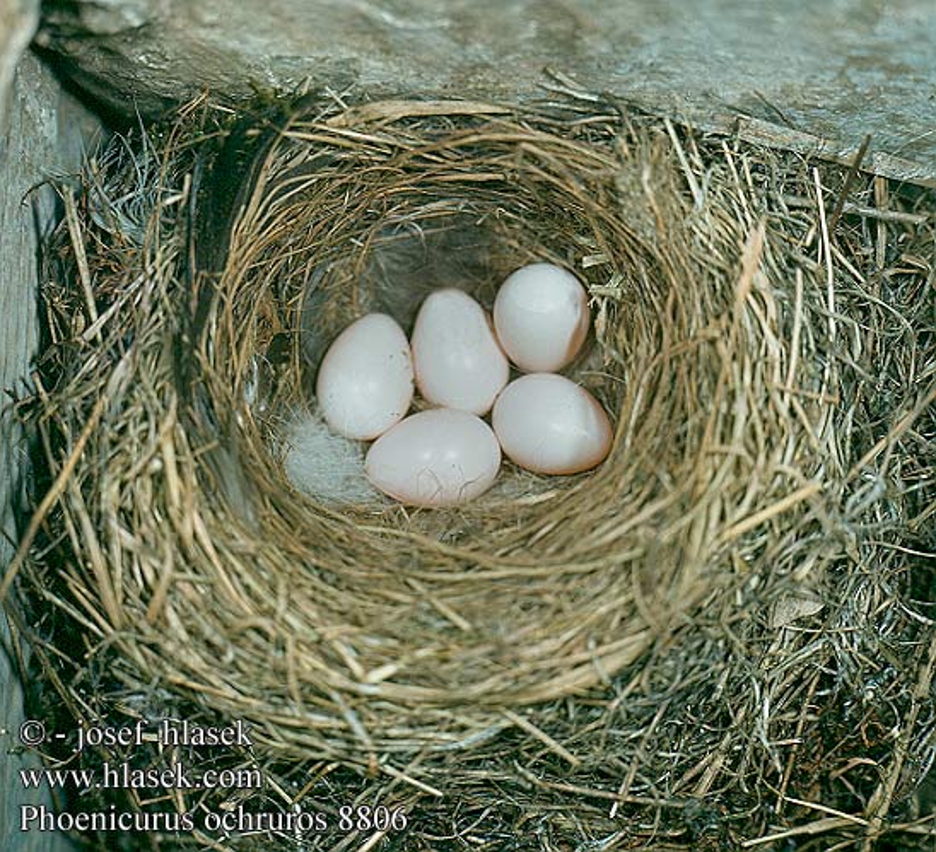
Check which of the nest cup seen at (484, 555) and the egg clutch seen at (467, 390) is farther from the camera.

The egg clutch is further away.

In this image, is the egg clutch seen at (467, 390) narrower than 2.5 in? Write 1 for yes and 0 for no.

1

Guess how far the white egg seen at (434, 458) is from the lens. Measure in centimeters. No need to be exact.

Approximately 27 cm.

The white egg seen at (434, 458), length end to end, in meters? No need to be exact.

It's about 0.02 m long.

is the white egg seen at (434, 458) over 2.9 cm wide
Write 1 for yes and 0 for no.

0

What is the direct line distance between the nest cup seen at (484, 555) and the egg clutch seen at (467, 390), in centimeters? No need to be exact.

That's roughly 4 cm.

